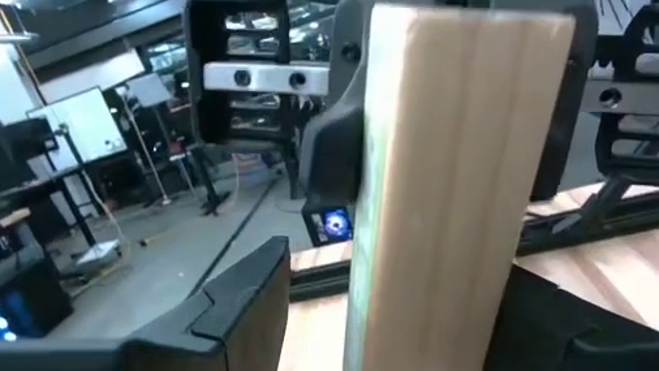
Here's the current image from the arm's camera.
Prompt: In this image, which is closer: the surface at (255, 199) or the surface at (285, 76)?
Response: The surface at (285, 76).

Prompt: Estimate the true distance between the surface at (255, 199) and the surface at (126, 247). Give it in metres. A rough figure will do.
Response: 1.4 m.

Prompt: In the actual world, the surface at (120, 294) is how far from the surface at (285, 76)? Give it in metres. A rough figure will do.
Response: 3.7 m.

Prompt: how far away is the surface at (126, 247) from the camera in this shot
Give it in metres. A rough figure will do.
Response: 4.3 m.

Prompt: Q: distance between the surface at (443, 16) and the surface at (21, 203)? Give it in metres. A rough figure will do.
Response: 4.1 m.

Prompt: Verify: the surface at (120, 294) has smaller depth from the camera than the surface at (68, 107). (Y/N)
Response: Y.

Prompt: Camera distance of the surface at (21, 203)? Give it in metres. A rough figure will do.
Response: 3.3 m.

